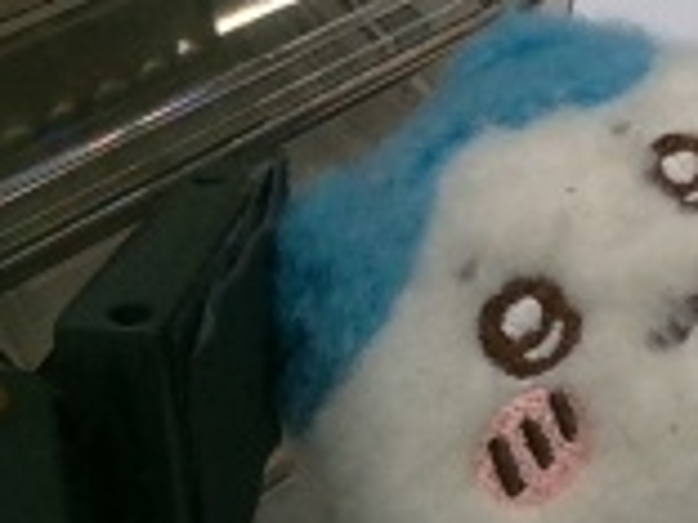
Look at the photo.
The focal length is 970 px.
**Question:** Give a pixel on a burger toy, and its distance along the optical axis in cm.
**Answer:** No burger toy in view, so I can't say.

**Question:** At which pixel can you see a round white plush toy, and how far away, in cm?
**Answer:** 588,350, 6.8 centimetres

**Question:** Which is farther from the spot the photo was taken from, the point at 588,502 or the point at 203,176? Tell me briefly.
**Answer:** the point at 203,176

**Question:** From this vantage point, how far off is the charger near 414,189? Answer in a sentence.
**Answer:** No charger in view, so I can't say.

